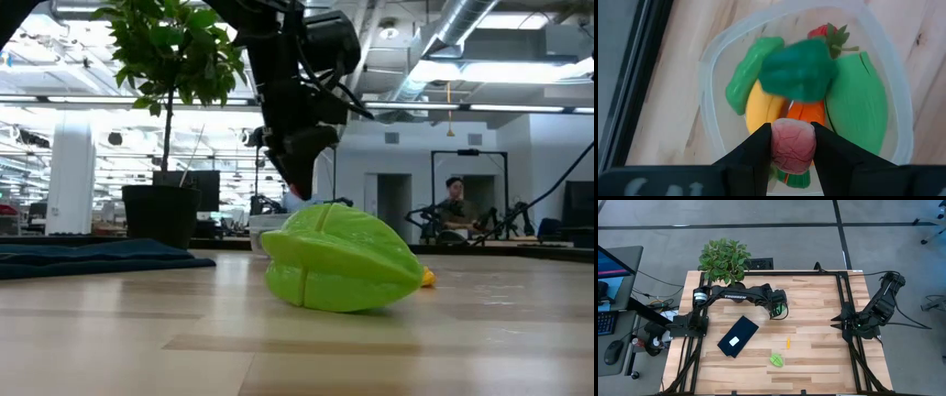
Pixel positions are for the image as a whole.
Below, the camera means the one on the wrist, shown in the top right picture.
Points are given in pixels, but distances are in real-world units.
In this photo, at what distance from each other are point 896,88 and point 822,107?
7.8cm

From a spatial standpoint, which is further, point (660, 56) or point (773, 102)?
point (660, 56)

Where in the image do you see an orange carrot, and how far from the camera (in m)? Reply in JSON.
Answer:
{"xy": [807, 113], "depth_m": 0.148}

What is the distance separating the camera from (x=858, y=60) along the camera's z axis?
0.430 feet

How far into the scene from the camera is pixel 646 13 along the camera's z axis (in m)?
0.240

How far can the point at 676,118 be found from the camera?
0.243 metres

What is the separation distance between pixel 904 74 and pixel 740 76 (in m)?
0.156

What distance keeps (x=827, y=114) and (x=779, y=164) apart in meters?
0.076

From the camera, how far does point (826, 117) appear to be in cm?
15.0

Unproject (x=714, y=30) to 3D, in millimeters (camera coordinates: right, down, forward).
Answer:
(-76, -90, 227)

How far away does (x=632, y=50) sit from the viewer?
0.245 metres

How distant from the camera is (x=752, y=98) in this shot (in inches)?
6.57

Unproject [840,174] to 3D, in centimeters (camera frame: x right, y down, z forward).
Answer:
(2.5, 2.8, 6.6)

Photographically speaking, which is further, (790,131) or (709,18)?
(709,18)

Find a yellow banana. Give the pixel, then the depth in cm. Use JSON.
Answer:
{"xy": [760, 108], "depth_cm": 16.3}

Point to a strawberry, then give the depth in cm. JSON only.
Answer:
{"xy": [823, 33], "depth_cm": 14.5}

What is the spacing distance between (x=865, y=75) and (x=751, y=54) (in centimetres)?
10.3

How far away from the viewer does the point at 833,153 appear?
72 mm

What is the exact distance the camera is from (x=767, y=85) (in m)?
0.135

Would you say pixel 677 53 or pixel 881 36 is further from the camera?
pixel 677 53
